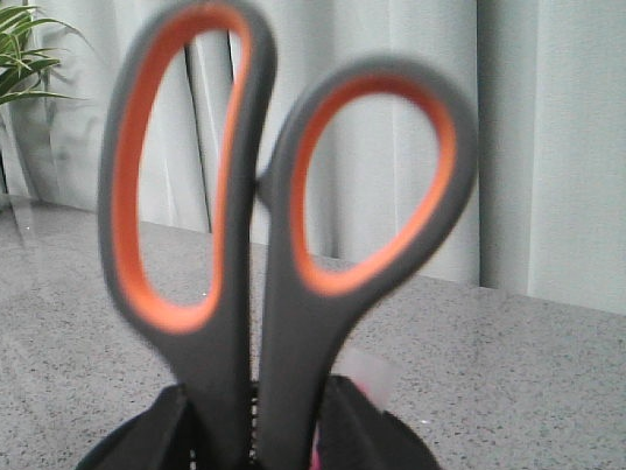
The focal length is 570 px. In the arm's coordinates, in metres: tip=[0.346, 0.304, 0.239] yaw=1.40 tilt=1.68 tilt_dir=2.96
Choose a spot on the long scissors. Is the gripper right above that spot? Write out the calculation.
Long scissors: at (276, 303)
Going straight down, the gripper lands at: (260, 422)
Error right in the picture ≈ 0.005 m
Error up in the picture ≈ -0.010 m (measured parallel to the ground, though from here the point appears above the landing spot)
Picture right, in the arm's axes = (cos(yaw), sin(yaw)) = (cos(1.40), sin(1.40)) = (0.170, 0.985)
Picture up, in the arm's axes = (-sin(yaw), cos(yaw)) = (-0.985, 0.170)
Move = error right × picture right + error up × picture up = 0.005 × (0.170, 0.985) + (-0.010) × (-0.985, 0.170) = (0.011, 0.003) m
Goal = tip + move = (0.346, 0.304) + (0.011, 0.003) = (0.357, 0.307) m
Length of the move = √(0.011² + 0.003²) = 0.011 m
Lined up (within 0.02 m)? 0.011 < 0.02, so yes
